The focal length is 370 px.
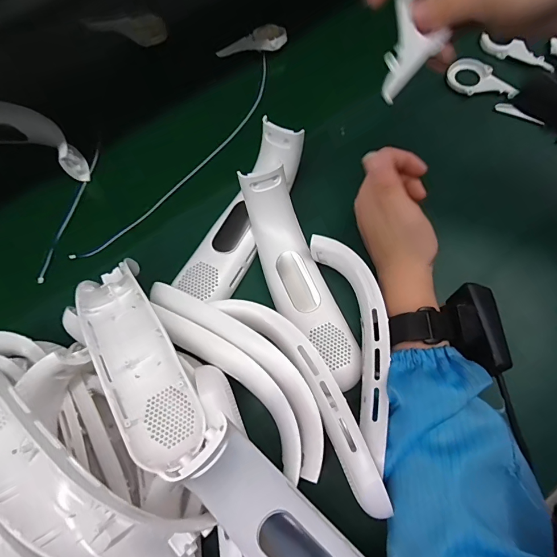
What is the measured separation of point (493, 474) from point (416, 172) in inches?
9.26

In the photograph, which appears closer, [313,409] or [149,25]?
[313,409]

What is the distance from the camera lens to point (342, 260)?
0.313 m

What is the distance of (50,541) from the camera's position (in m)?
0.221

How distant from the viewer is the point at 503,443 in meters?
0.232

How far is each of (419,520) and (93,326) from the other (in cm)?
26.4

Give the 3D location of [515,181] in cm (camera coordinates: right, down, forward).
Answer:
(29.9, -12.1, 44.6)

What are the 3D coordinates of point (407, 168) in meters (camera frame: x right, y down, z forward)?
(0.111, -0.095, 0.313)

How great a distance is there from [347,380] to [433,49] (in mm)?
245

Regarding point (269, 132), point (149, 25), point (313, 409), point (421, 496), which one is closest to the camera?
point (421, 496)

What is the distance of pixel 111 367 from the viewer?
281 mm

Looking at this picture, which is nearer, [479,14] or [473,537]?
[473,537]

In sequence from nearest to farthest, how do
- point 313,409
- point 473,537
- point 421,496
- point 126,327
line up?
point 473,537, point 421,496, point 313,409, point 126,327

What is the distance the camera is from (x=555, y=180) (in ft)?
1.339

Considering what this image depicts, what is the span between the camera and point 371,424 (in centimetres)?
26.1

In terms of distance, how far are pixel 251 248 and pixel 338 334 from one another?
0.384 ft

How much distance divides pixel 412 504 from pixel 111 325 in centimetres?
24.8

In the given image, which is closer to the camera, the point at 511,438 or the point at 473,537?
the point at 473,537

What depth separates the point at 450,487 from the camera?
0.703 ft

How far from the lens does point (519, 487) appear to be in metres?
0.228

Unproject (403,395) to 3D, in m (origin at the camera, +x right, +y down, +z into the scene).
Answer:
(0.085, 0.079, 0.245)

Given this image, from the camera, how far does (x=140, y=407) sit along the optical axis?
0.272 meters

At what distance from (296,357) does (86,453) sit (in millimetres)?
162
